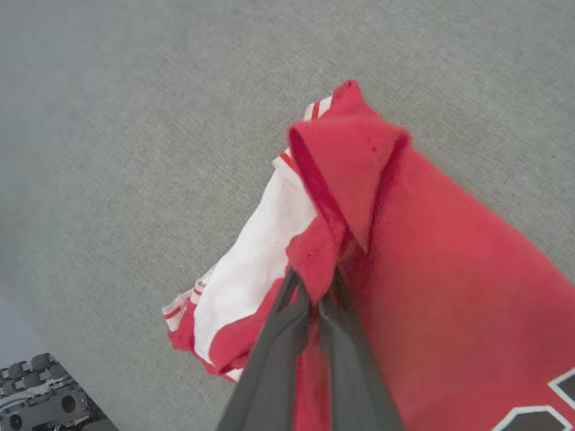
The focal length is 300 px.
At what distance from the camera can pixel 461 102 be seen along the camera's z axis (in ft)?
0.583

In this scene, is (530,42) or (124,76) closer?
(530,42)

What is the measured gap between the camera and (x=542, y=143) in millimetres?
166

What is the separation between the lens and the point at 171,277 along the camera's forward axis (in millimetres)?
202

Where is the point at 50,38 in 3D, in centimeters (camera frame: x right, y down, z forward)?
(-20.1, -15.0, 25.6)

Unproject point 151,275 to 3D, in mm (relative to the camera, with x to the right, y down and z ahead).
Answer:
(-91, 41, 206)

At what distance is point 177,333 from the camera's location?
181 mm

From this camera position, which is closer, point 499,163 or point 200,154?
point 499,163

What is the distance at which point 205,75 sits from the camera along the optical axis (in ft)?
0.712

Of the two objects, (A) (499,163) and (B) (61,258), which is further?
(B) (61,258)

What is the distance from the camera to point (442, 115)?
0.178m

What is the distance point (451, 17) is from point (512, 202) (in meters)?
0.133

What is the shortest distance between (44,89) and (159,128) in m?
0.117

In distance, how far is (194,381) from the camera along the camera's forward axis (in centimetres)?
19.3

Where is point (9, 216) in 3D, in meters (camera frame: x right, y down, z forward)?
(-0.219, 0.001, 0.243)

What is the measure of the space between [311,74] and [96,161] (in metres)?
0.169

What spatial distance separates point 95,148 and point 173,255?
0.343ft

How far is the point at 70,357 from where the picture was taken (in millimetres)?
218

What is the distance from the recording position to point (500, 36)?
0.184 meters

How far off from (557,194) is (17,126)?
0.391 metres

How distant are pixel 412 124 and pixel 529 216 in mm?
86
